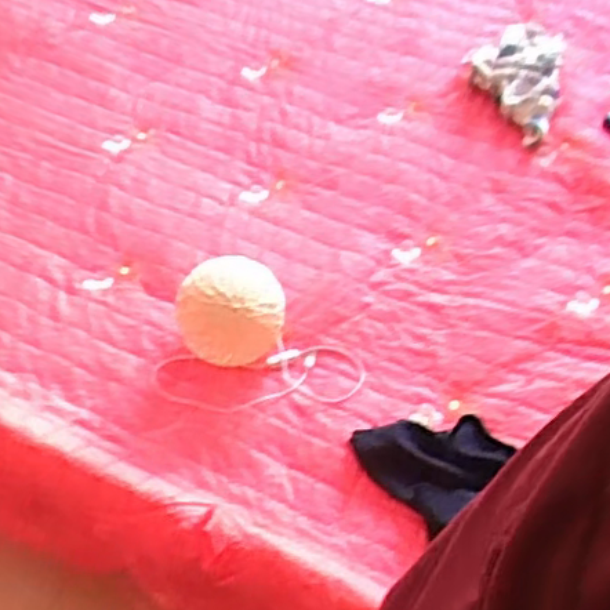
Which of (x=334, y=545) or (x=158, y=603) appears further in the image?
(x=158, y=603)

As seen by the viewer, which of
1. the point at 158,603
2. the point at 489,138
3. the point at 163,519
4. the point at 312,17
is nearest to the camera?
the point at 163,519

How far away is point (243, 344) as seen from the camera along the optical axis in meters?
1.154

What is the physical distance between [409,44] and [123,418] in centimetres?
85.4

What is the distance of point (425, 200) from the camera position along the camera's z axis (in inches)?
53.08

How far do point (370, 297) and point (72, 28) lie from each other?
83.2 centimetres

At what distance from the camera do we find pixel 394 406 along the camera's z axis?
3.718 feet

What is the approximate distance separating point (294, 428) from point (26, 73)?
34.56 inches

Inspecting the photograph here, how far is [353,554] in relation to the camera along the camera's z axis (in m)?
1.011

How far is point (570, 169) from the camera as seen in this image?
1353 mm

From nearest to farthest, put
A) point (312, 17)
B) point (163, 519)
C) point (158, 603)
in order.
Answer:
point (163, 519)
point (158, 603)
point (312, 17)

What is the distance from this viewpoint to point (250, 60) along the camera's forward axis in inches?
60.67

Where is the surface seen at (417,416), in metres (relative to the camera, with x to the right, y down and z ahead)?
(0.148, 0.146, 1.121)

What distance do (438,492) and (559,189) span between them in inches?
22.13

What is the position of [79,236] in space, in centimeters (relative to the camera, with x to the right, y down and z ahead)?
(-34.8, -10.5, 133.9)

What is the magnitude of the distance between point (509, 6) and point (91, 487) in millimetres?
1200

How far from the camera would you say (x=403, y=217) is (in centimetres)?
133.2

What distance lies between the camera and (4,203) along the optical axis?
1.400 meters

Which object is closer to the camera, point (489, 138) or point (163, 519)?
point (163, 519)

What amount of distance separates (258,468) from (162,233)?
424mm

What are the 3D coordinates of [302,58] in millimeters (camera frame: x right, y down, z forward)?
(-3, -448, 1582)

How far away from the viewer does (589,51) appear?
5.068ft

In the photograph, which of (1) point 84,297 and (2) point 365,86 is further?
(2) point 365,86
